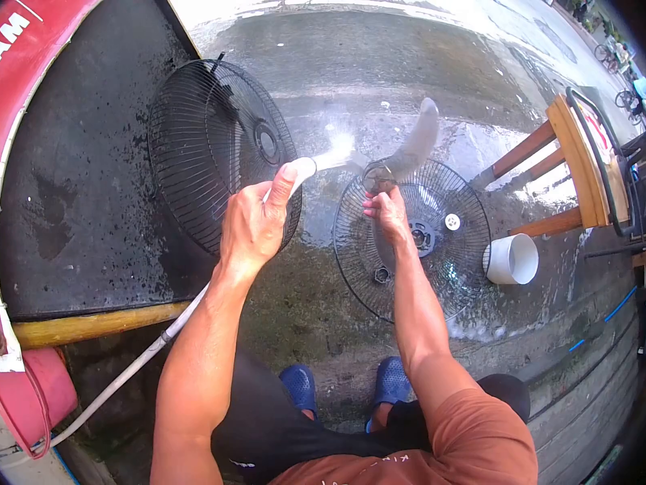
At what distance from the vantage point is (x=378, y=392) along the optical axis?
0.606 m

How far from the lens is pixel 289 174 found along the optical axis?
26.5 cm

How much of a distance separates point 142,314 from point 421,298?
1.415 feet

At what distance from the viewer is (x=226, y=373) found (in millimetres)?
243

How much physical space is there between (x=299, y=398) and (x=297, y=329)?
0.201m

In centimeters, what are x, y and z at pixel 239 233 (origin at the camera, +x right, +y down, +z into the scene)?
(-9.3, -1.0, 26.9)

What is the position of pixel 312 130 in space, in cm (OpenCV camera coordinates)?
(-3.2, -37.6, 77.9)

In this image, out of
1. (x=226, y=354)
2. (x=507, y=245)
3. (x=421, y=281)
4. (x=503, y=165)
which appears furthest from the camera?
(x=503, y=165)

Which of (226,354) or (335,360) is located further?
(335,360)

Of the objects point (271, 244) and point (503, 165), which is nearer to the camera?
point (271, 244)

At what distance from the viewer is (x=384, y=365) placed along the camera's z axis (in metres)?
0.653

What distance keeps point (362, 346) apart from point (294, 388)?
0.232 meters

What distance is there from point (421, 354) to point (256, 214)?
13.35 inches

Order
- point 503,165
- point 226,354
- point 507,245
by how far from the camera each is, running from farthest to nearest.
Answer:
point 503,165 → point 507,245 → point 226,354

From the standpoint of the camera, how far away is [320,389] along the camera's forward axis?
2.139 ft

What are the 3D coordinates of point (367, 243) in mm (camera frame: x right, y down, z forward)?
(133, 3, 732)

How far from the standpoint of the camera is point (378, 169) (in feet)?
1.773

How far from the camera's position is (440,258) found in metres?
0.711

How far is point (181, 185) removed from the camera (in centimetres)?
32.6

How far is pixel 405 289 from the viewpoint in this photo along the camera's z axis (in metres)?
0.436

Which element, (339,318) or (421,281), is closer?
(421,281)

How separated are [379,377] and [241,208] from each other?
0.619 metres

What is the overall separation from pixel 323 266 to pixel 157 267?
1.578 ft
